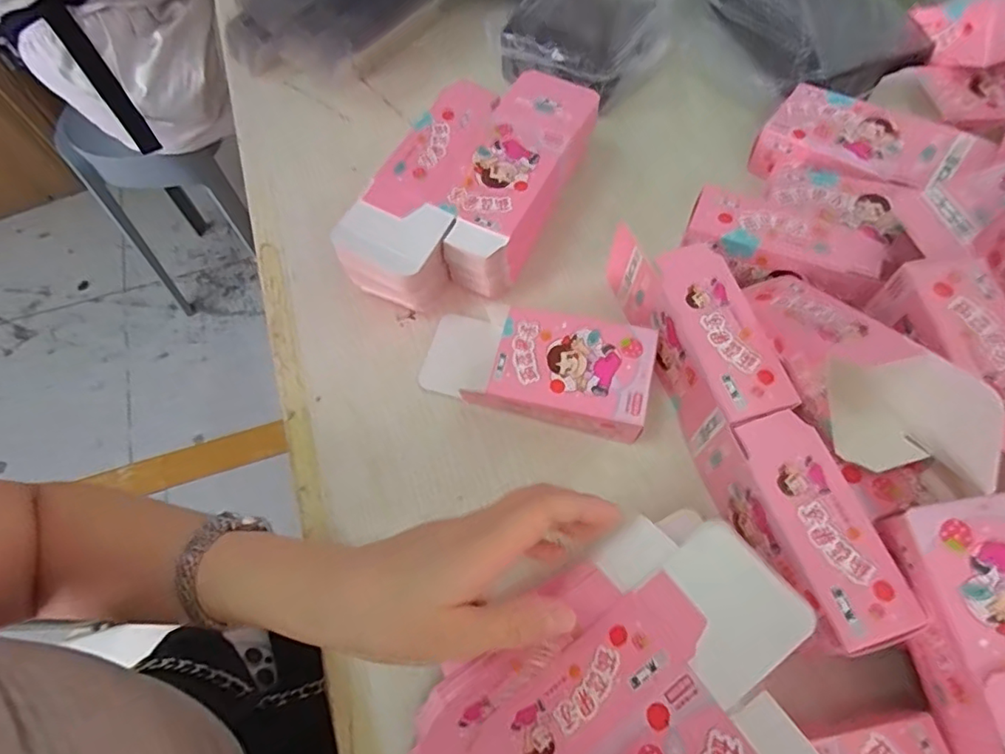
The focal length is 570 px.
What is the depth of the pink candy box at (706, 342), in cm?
39.4
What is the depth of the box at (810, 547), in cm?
33.3
